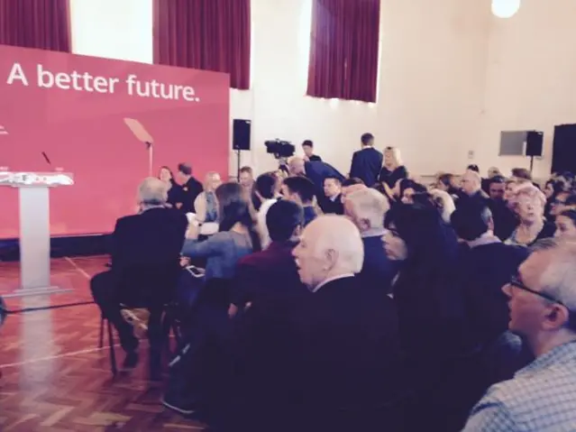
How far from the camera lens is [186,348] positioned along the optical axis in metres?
2.38

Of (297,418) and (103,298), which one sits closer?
(297,418)

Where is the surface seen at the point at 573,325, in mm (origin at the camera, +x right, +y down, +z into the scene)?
(588, 224, 1171)

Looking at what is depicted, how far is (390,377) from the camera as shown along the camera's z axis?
1.81 metres

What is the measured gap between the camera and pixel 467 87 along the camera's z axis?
42.4ft

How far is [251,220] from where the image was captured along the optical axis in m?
3.50

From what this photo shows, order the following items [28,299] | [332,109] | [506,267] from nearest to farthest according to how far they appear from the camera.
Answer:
[506,267], [28,299], [332,109]

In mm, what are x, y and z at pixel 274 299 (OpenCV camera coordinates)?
(-42, 258, 1752)

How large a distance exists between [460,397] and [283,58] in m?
9.10

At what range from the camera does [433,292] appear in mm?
2349

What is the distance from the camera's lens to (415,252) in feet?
8.18

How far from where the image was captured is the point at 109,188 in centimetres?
779

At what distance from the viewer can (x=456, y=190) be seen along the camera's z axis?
659cm

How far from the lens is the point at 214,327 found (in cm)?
228

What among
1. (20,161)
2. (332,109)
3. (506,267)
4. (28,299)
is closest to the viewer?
(506,267)

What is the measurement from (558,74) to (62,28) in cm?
928

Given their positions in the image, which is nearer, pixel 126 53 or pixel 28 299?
pixel 28 299

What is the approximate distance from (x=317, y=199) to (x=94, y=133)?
3294 millimetres

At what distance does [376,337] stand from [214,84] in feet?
24.1

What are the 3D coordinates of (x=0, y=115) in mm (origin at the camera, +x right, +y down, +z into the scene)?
(-3476, -1209, 6886)

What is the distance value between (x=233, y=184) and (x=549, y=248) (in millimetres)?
2405

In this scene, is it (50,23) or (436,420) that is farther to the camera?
(50,23)

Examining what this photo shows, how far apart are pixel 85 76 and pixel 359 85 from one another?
5.73 meters
